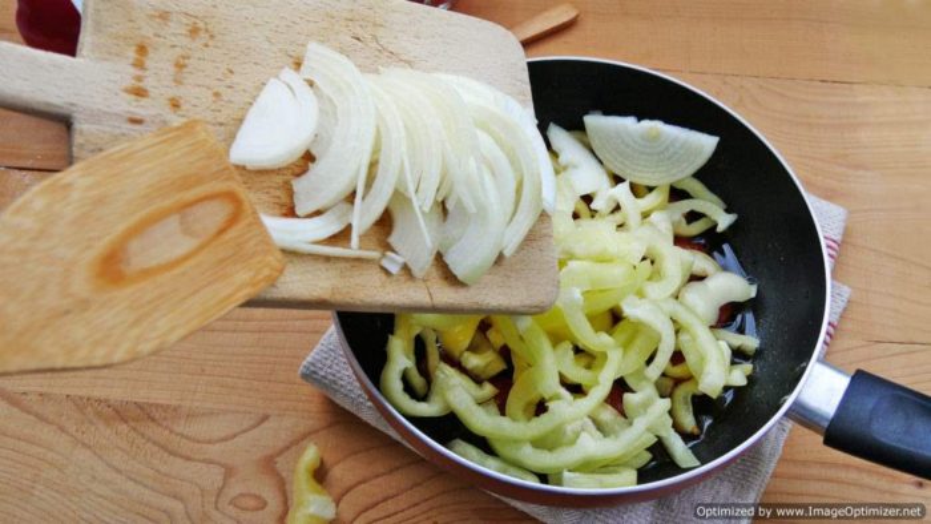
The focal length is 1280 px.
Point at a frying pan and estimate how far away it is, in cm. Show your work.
Position in the image: (777, 305)
Edge pixels: (537, 117), (929, 432)
Size in pixels = sqrt((929 - 537)^2 + (432 - 117)^2) = 503 px
True size ≈ 26.4 cm
Distance from the camera = focal length * true size / size in pixels = 1280 * 26.4 / 503 = 67.2 cm
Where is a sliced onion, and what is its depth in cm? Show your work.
Position in the image: (345, 133)
Edge pixels: (331, 205), (342, 55)
Size in pixels = sqrt((342 - 331)^2 + (205 - 55)^2) = 150 px
True size ≈ 6.6 cm
Distance from the camera = focal length * true size / size in pixels = 1280 * 6.6 / 150 = 56.3 cm
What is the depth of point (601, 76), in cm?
71.4
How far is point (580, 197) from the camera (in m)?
0.704
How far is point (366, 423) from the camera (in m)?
0.678
